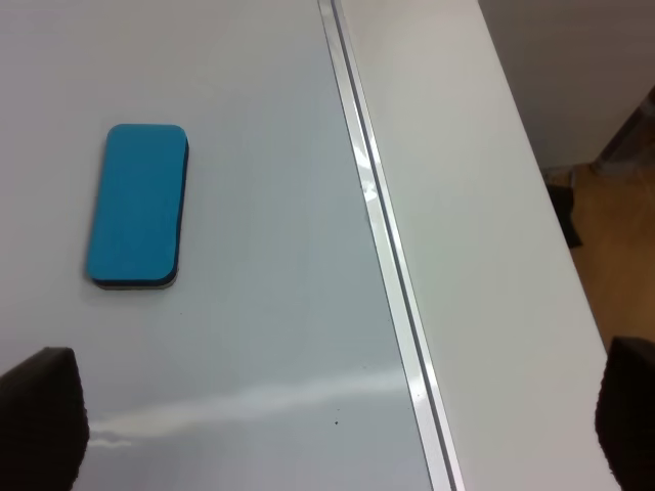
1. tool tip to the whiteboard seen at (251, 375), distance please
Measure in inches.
about 9.9 inches
